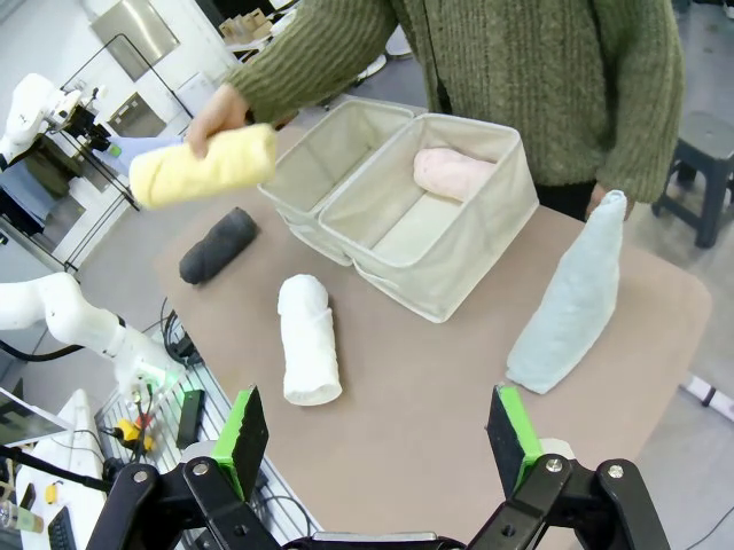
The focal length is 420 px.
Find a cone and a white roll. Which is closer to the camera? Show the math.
Cone: at (570, 300), depth ≈ 42.7 cm
White roll: at (311, 354), depth ≈ 59.1 cm
Comparison: 42.7 < 59.1
Closer: cone
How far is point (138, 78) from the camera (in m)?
3.432
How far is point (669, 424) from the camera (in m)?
1.063
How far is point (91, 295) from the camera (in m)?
3.279
